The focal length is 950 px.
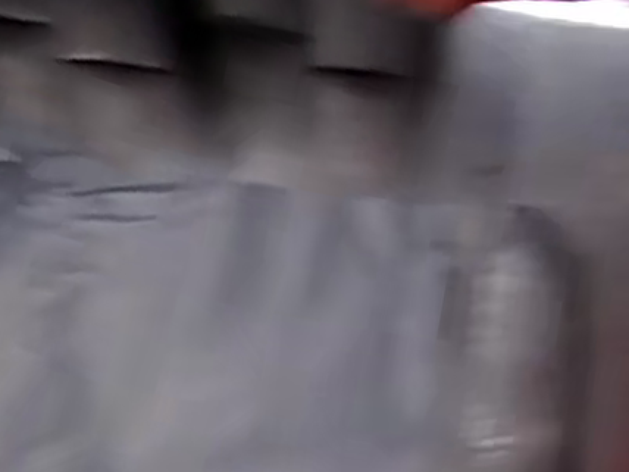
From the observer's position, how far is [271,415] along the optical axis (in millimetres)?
535

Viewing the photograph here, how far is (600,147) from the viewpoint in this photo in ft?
2.429

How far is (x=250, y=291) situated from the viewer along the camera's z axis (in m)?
0.577

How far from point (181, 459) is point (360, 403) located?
0.341 feet

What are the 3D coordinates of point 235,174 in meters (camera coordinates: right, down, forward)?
(-0.058, -0.047, 0.750)

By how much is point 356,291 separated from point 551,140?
0.259 meters

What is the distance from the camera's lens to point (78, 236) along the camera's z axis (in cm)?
60.3

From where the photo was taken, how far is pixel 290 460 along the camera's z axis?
518 mm

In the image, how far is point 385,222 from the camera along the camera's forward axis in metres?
0.593

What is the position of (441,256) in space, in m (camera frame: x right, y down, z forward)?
(0.080, 0.013, 0.580)

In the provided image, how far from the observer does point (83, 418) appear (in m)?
0.540

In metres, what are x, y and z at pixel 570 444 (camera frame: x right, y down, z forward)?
(0.143, 0.116, 0.506)

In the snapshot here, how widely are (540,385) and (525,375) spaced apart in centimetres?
1.1

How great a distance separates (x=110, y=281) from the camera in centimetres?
58.5

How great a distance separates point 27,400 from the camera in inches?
21.53

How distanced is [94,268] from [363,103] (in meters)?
0.240

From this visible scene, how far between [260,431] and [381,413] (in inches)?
2.70

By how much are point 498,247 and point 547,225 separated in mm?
33
